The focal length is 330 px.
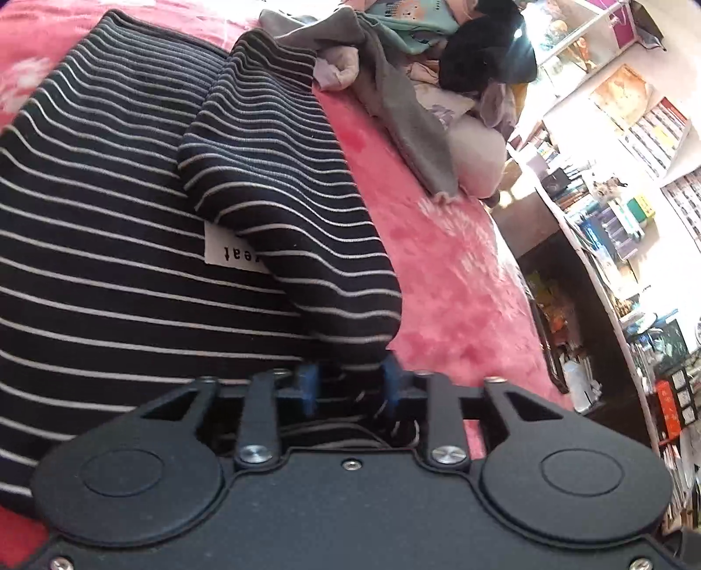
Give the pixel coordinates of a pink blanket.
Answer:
(460, 263)

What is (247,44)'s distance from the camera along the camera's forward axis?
226mm

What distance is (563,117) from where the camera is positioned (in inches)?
57.04

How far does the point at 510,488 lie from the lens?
46mm

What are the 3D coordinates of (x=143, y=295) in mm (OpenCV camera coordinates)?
(-83, 4, 111)

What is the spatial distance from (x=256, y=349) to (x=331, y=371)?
0.038m

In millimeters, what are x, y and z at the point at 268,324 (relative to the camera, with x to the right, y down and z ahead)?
(-39, 19, 149)

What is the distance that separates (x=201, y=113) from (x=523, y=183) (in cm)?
127.5

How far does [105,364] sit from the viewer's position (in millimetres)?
88

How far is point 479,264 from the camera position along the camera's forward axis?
40.0cm

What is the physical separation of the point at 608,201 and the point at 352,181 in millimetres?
1575

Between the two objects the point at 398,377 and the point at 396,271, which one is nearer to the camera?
the point at 398,377

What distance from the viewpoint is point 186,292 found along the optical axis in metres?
0.127

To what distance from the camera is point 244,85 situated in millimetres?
206

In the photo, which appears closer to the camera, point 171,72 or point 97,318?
point 97,318

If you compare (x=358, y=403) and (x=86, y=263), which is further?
(x=358, y=403)

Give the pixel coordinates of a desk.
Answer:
[644, 267]

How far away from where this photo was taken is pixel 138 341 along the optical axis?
0.101 meters

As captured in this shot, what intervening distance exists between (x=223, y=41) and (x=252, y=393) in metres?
0.373

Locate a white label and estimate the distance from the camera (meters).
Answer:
(228, 254), 0.152 meters
